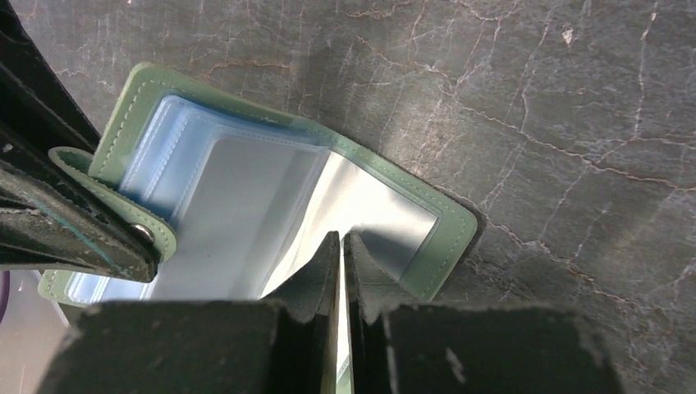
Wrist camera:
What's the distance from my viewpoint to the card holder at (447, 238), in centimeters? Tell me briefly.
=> In this image, the depth of the card holder at (447, 238) is roughly 13.5 cm.
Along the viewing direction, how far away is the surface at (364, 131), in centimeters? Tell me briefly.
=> The camera sees the surface at (364, 131) at a depth of 15.1 cm.
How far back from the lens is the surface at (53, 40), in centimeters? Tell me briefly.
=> The surface at (53, 40) lies at roughly 31.1 cm from the camera.
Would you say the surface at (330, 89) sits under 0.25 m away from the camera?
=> yes
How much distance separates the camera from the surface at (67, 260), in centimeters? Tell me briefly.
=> The surface at (67, 260) appears at a camera distance of 11.3 cm.
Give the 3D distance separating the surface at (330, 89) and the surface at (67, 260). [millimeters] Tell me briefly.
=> Going straight from the surface at (330, 89) to the surface at (67, 260) covers 117 mm.
